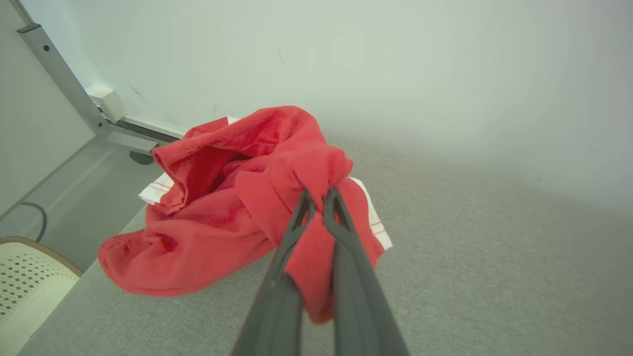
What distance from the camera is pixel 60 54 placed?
24.17 inches

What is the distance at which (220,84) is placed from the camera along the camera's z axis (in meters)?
0.534

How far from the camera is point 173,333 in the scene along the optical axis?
179mm

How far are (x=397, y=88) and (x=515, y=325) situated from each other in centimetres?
37.5

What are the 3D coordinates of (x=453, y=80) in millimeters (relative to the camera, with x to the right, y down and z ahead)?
(221, -178, 388)

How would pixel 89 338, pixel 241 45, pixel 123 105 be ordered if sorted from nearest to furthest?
pixel 89 338, pixel 241 45, pixel 123 105

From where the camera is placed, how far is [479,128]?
0.429 metres

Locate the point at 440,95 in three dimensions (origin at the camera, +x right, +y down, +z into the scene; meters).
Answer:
(0.212, -0.160, 0.411)

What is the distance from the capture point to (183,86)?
0.572m

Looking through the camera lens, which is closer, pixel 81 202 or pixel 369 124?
pixel 369 124

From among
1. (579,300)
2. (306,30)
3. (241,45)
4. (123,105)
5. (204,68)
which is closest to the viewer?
(579,300)

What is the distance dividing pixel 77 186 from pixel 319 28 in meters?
0.779

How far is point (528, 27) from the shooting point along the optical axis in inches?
12.25

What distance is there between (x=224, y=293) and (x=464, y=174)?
31.2cm

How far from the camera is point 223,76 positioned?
51.8 cm

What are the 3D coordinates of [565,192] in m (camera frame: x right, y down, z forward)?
(0.495, 0.009, 0.462)

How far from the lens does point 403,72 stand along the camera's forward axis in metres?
0.403

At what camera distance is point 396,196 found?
27.2cm

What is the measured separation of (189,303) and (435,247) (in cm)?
22.6

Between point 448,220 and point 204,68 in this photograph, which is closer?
point 448,220

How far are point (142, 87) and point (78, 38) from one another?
185mm

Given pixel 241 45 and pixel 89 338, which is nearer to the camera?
pixel 89 338

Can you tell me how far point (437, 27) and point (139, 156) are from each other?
810mm
